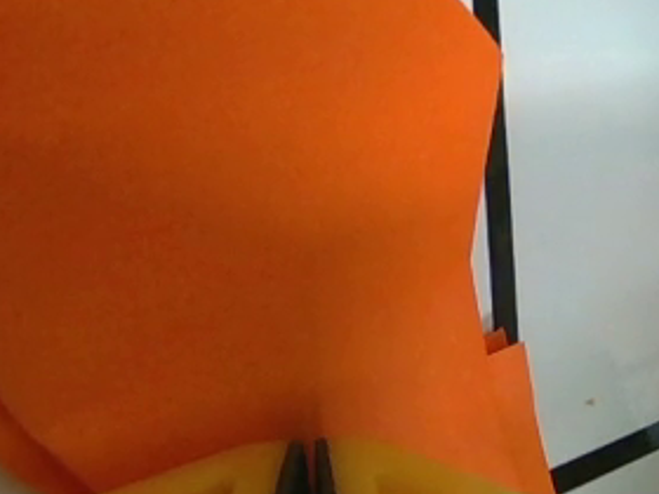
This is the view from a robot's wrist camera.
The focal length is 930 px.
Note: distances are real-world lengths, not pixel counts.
Any idea how far point 132,8 is from point 636,471? Round it. Reply in plain English.

Straight line: 9 cm.

camera to point 245,175 distance pls
Round it. Reply in plain English.

I'd estimate 8 cm.

Is point 132,8 less than 3 cm from the camera?

No.

Which is farther from the spot the photo was taken from, point 636,471 or point 20,187? Reply in plain English.

It's point 636,471.

Depth-wise, point 481,422 or point 165,236: which comes first? Reply in plain English.

It looks like point 165,236 is nearer.

I'm wondering how far point 598,325 is from point 245,175. Round it. Reply in plain English.

About 6 cm apart.

What is the direct line distance between point 481,422 and point 20,187? Round it. Reply in plain English.

approx 6 cm

What is the depth value of point 598,325? Round it. Reply in plain English.

About 12 cm from the camera.

